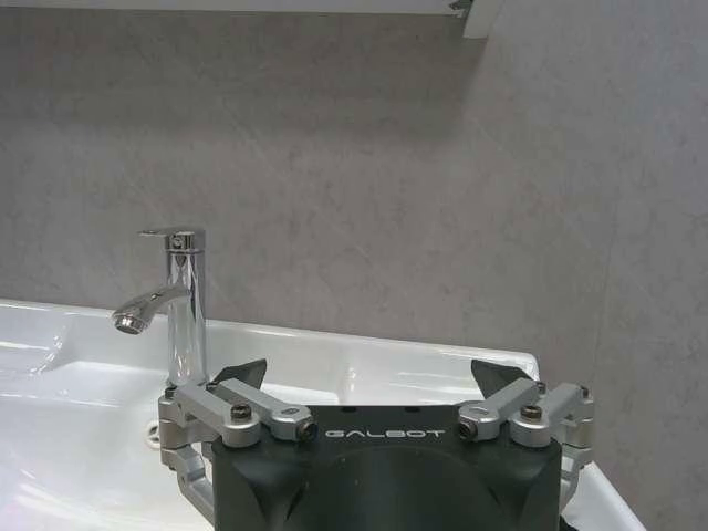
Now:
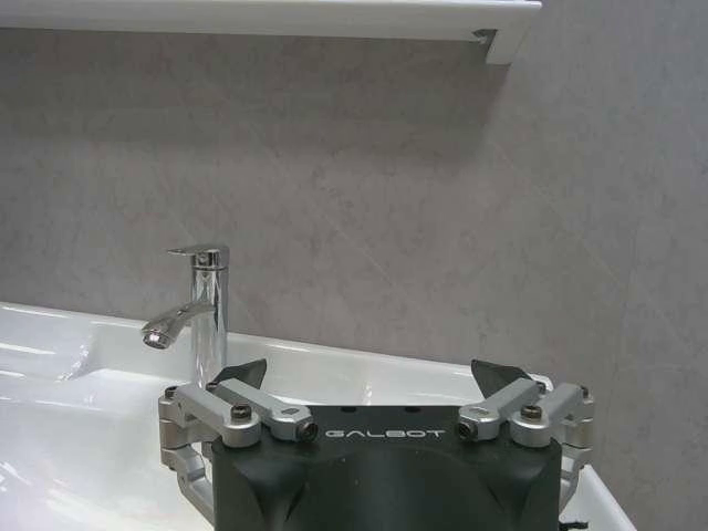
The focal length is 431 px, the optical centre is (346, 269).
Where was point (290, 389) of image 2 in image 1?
[273, 377]
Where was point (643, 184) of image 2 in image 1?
[622, 157]
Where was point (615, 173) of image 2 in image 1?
[595, 146]
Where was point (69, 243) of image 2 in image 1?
[38, 232]
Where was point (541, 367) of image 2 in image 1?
[525, 346]
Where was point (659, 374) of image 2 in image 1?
[641, 348]
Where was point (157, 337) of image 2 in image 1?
[130, 322]
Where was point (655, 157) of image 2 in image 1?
[634, 130]
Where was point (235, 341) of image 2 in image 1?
[214, 328]
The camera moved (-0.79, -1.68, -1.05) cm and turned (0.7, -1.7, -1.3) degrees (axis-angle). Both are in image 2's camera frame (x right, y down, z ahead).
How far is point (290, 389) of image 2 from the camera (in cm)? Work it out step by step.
In image 1: (273, 377)
Lens distortion: small
With the camera's turn undone = (273, 377) rotated by (-0.7, 1.7, 1.3) degrees = (283, 381)
Shift in y = 381 − 389 = -8 px, too small to triangulate
Depth ≈ 54.0 cm
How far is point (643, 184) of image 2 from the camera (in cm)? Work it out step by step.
In image 1: (622, 157)
Lens distortion: small
With the camera's turn undone = (622, 157) rotated by (-0.7, 1.7, 1.3) degrees = (642, 167)
Shift in y = 167 − 184 = -17 px
Pixels from centre = 167 − 269 = -102 px
Depth = (focal length × move down − pixels from centre × move ahead) / shift = (431 × (-1.68) − (-102) × (-1.05)) / (-17) = (-724.08 − 107.1) / (-17) = -831.18 / (-17) = 48.9 cm
